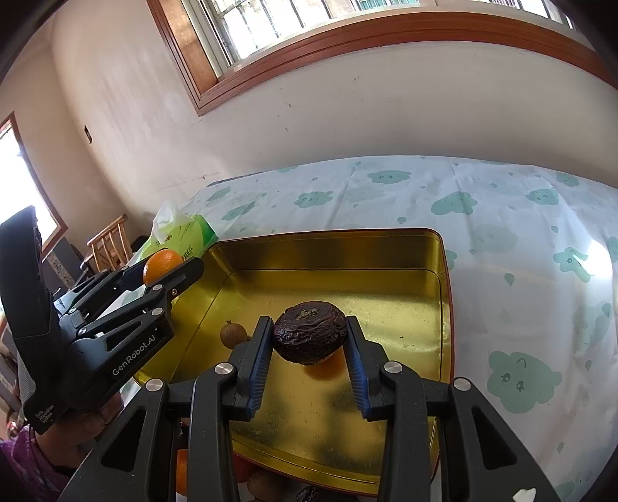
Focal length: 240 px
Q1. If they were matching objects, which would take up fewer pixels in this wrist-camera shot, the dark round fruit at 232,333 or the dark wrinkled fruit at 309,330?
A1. The dark round fruit.

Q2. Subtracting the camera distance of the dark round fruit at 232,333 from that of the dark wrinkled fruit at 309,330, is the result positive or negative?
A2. Negative.

